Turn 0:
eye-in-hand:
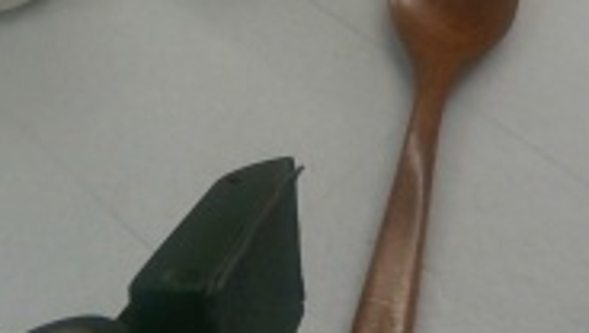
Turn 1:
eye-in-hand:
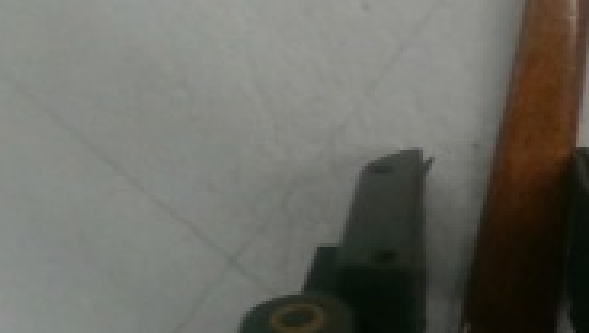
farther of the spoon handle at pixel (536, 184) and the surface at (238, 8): The surface at (238, 8)
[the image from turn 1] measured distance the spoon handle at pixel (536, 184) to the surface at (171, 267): 63 millimetres
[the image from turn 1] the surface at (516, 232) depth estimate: 86 millimetres
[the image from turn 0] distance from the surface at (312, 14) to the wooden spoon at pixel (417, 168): 74 millimetres
